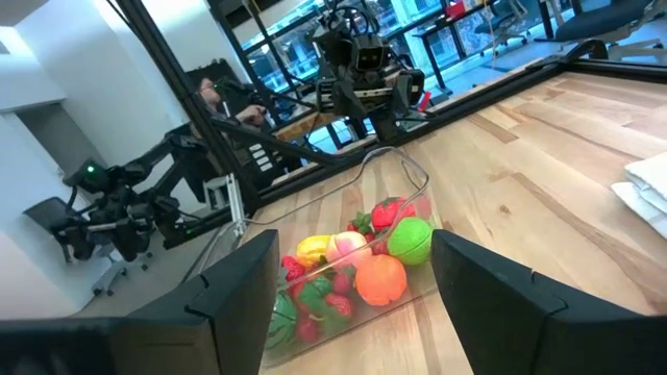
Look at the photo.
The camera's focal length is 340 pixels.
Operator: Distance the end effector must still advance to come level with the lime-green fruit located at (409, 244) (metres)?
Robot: 0.172 m
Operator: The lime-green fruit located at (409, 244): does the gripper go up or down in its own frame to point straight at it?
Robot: Down
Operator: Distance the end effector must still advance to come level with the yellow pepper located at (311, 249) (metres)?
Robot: 0.228 m
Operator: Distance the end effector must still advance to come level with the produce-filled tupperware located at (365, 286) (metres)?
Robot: 0.163 m
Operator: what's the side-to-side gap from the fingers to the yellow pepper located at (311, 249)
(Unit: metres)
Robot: Left: 0.033 m
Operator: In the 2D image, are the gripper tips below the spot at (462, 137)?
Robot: Yes
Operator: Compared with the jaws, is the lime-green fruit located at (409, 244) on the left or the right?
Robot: Right
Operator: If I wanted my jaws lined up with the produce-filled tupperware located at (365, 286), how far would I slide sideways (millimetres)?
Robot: Right: 20 mm
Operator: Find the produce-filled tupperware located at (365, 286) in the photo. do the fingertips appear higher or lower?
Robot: Higher
